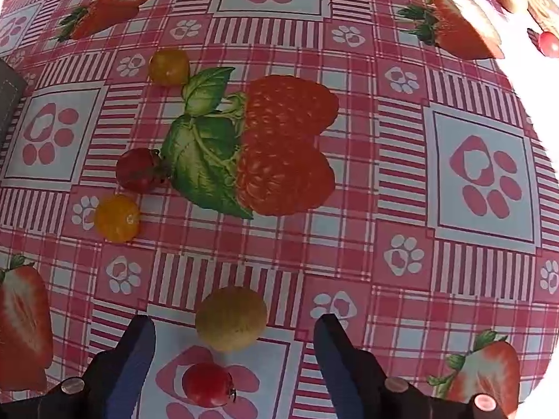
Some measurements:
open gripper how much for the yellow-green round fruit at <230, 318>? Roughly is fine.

0.03m

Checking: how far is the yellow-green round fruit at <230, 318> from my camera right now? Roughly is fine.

0.12m

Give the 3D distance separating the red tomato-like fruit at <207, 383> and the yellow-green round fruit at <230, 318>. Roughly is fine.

0.03m

